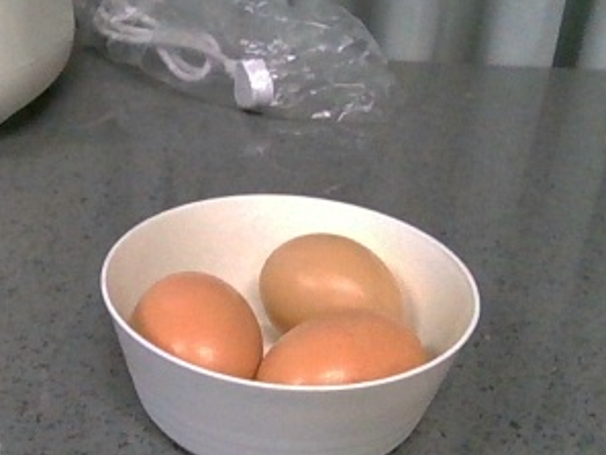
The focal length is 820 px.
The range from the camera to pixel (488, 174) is 0.487 m.
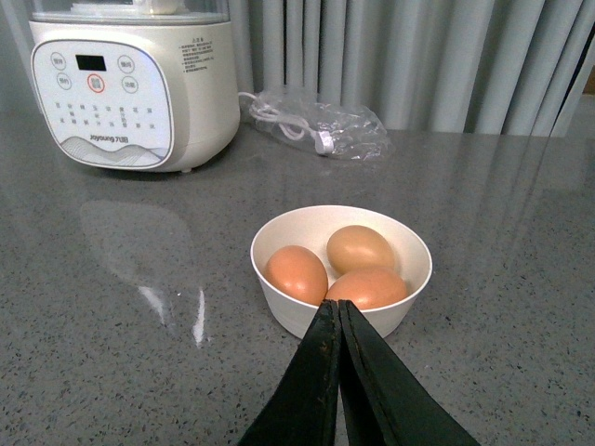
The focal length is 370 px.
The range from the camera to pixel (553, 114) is 0.626 m.
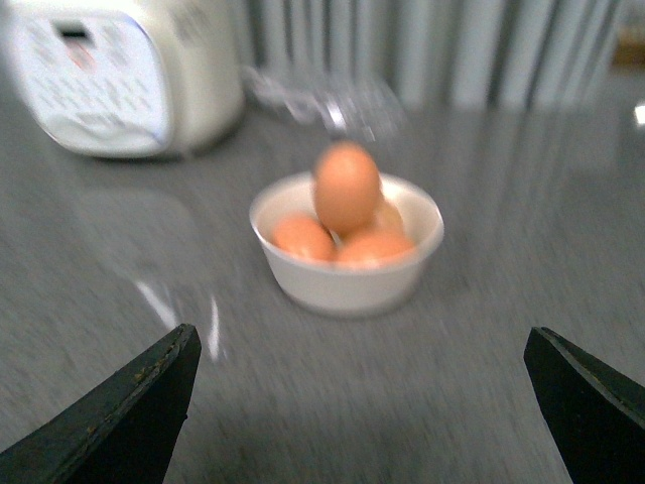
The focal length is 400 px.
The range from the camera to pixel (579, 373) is 0.081 m.
